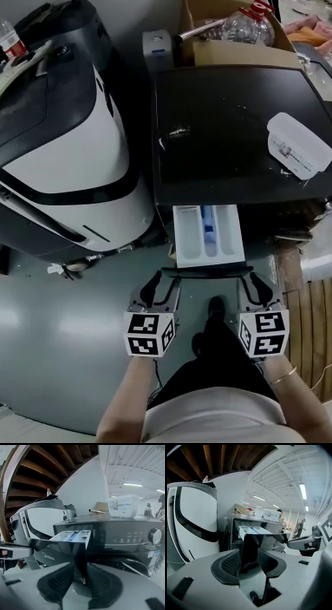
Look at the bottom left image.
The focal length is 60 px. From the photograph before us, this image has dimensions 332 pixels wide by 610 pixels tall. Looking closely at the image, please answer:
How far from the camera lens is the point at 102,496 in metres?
1.514

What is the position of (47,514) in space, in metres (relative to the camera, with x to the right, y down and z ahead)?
(-0.296, -0.113, 0.467)

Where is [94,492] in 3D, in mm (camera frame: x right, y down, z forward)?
(315, -910, 1490)

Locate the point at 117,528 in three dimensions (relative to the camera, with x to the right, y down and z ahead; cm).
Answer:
(12.5, 0.2, 20.4)

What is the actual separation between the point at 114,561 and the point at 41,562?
26.1 centimetres

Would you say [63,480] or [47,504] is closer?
[47,504]

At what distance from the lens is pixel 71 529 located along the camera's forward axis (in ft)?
0.871

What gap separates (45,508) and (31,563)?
701 millimetres

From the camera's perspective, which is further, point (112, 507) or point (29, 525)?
point (29, 525)

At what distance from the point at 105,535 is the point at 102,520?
0.054 meters

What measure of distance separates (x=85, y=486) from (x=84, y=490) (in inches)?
4.35

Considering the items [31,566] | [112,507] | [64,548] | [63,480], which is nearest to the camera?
[64,548]

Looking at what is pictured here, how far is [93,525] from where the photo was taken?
0.750 feet

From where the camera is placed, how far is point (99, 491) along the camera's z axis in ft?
4.843

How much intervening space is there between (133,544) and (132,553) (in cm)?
4.4

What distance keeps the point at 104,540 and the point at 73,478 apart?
1795 millimetres

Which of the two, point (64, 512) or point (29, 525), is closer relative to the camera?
point (29, 525)

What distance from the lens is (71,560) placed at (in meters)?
0.102

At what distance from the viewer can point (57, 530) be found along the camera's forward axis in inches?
11.45

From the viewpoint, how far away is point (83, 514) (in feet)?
5.408

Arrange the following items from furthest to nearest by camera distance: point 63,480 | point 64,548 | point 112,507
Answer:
point 63,480 → point 112,507 → point 64,548

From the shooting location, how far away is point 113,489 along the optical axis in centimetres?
355.0

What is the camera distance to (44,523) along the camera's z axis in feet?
1.528
